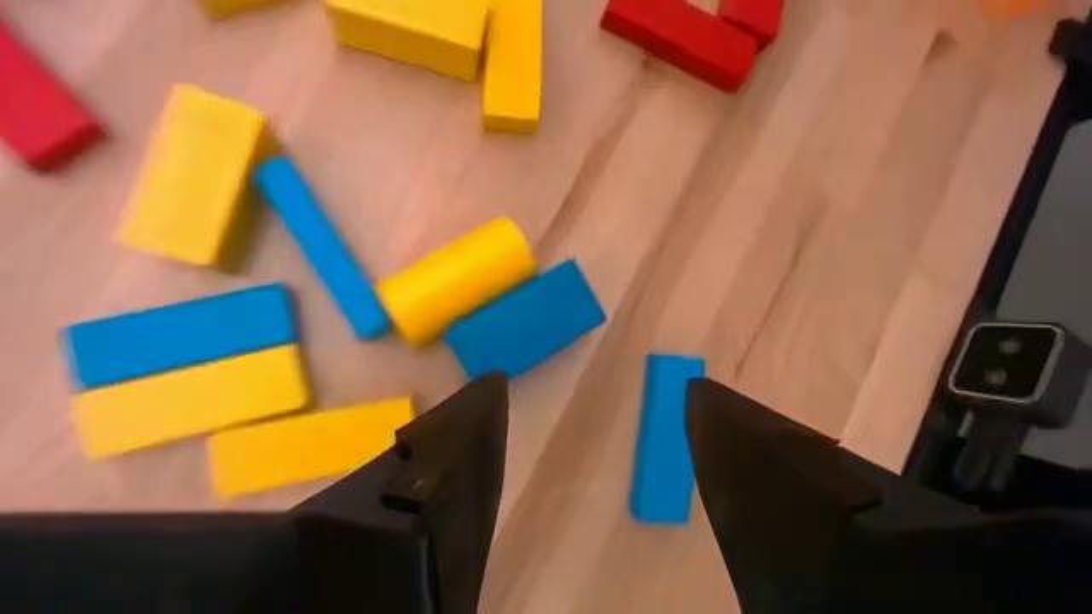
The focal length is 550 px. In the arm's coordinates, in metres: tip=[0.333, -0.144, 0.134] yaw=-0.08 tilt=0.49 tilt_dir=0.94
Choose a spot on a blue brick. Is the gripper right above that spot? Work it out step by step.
Blue brick: pixel (524, 319)
Going straight down, the gripper lands at: (488, 375)
Gap right in the image ≈ 0.010 m
Gap up in the image ≈ 0.024 m
Image right, in the arm's axes = (cos(yaw), sin(yaw)) = (cos(-0.08), sin(-0.08)) = (0.997, -0.080)
Image up, in the arm's axes = (-sin(yaw), cos(yaw)) = (0.080, 0.997)
Move = gap right × image right + gap up × image up = 0.010 × (0.997, -0.080) + 0.024 × (0.080, 0.997) = (0.012, 0.023) m
Goal = tip + move = (0.333, -0.144) + (0.012, 0.023) = (0.345, -0.121) m
Length of the move = √(0.012² + 0.023²) = 0.026 m
Lined up (within 0.02 m)? 0.026 ≥ 0.02, so no
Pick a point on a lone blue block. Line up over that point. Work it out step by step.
Lone blue block: pixel (667, 434)
Going straight down, the gripper lands at: (488, 375)
Gap right in the image ≈ 0.078 m
Gap up in the image ≈ -0.026 m
Image right, in the arm's axes = (cos(yaw), sin(yaw)) = (cos(-0.08), sin(-0.08)) = (0.997, -0.080)
Image up, in the arm's axes = (-sin(yaw), cos(yaw)) = (0.080, 0.997)
Move = gap right × image right + gap up × image up = 0.078 × (0.997, -0.080) + (-0.026) × (0.080, 0.997) = (0.076, -0.032) m
Goal = tip + move = (0.333, -0.144) + (0.076, -0.032) = (0.409, -0.176) m
Length of the move = √(0.076² + (-0.032)²) = 0.082 m
Lined up before moving (within 0.02 m)? 0.082 ≥ 0.02, so no
